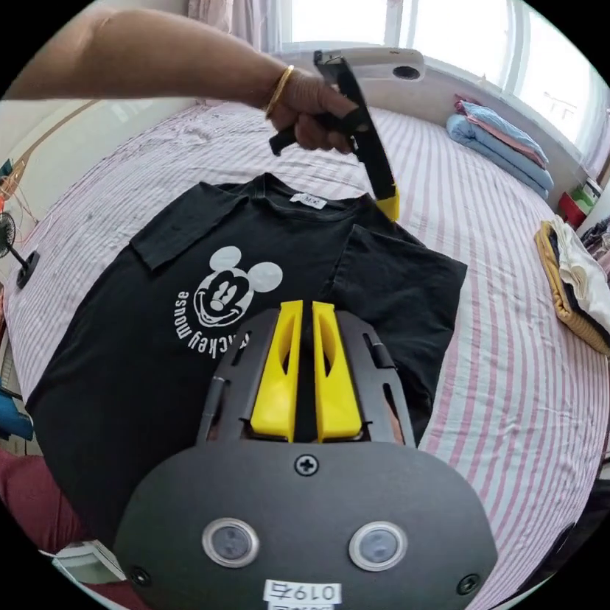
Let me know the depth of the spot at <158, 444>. 20.3 centimeters.
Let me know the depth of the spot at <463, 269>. 30.3 centimeters.
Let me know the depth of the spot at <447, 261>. 31.1 centimeters.
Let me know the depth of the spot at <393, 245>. 33.9 centimeters.
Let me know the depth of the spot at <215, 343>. 26.6 centimeters.
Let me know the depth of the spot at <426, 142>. 65.3 centimeters.
